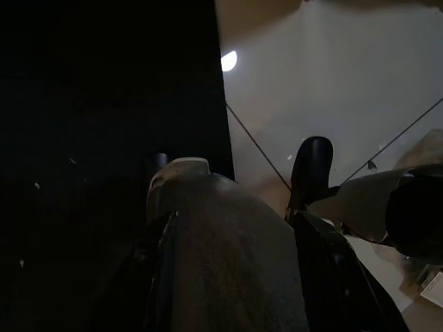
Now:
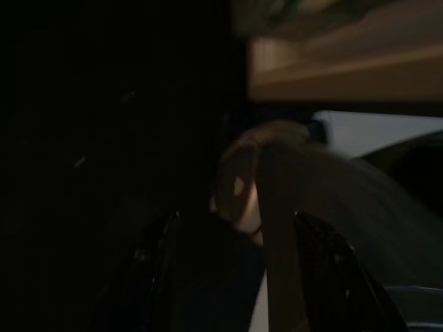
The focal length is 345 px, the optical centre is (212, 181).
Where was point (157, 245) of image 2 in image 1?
on the gripper
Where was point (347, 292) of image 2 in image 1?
on the gripper
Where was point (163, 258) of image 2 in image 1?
on the gripper
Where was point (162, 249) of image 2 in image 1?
on the gripper
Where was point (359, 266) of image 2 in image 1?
on the gripper
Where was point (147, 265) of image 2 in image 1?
on the gripper
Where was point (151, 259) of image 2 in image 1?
on the gripper
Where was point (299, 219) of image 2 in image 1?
on the gripper
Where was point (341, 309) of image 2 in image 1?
on the gripper
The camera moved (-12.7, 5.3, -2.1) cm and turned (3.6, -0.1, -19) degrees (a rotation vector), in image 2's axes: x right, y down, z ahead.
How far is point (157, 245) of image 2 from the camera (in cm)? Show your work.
Match in image 1: it moves with the camera, so can't triangulate
Estimated depth ≈ 8.9 cm
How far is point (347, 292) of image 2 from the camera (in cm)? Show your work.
Match in image 1: it moves with the camera, so can't triangulate
Estimated depth ≈ 7.6 cm
